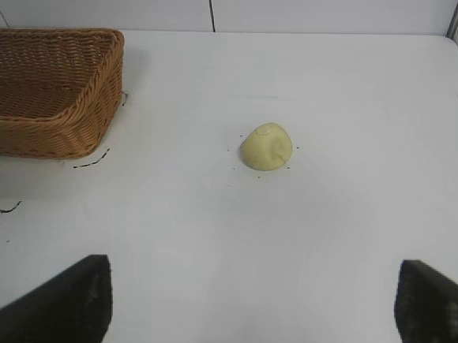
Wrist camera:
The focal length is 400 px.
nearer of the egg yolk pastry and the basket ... egg yolk pastry
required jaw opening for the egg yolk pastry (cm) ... 5.9
